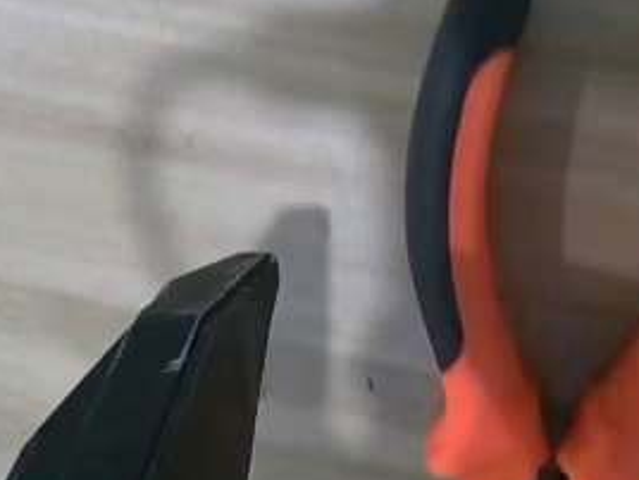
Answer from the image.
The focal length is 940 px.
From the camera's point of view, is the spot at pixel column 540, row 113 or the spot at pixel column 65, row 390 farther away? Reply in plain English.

Of the spot at pixel column 65, row 390 and the spot at pixel column 540, row 113, the one sitting further away is the spot at pixel column 65, row 390.

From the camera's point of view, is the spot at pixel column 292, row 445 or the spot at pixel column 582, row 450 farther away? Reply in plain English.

Of the spot at pixel column 582, row 450 and the spot at pixel column 292, row 445, the one sitting further away is the spot at pixel column 292, row 445.

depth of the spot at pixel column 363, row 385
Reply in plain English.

The spot at pixel column 363, row 385 has a depth from the camera of 15.9 cm.

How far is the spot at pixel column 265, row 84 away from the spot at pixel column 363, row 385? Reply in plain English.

The estimated distance from the spot at pixel column 363, row 385 to the spot at pixel column 265, row 84 is 5.2 cm.

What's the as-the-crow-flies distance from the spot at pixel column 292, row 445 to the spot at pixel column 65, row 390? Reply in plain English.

The vector from the spot at pixel column 292, row 445 to the spot at pixel column 65, row 390 has a length of 4.1 cm.

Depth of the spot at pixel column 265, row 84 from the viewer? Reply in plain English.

The z-distance from the camera to the spot at pixel column 265, row 84 is 15.3 cm.

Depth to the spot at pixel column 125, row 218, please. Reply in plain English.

The depth of the spot at pixel column 125, row 218 is 16.3 cm.

